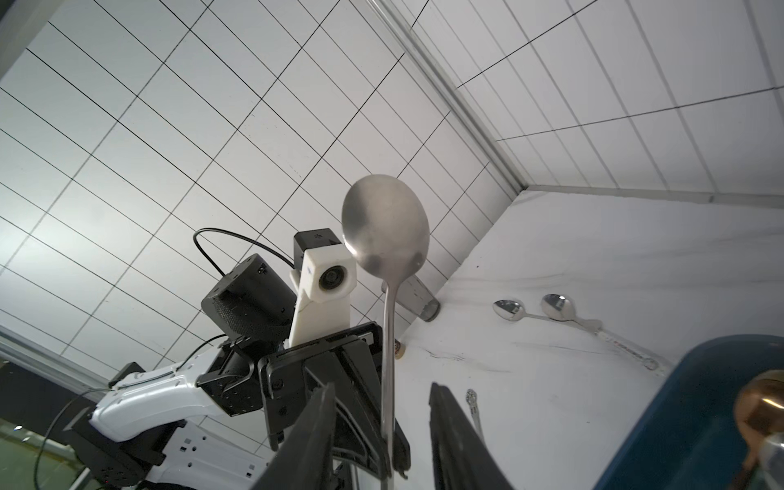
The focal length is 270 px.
If the camera pans left, does the handle located at 660,366 leave the frame later or earlier than whatever is at the centre right now?
earlier
Would lifting the handle located at 660,366 straight up in the picture leave it on the left side of the image?
no
To open up the sideways distance to the spoon located at 556,305, should the arm shift right or left as seen by the wrist camera?
left
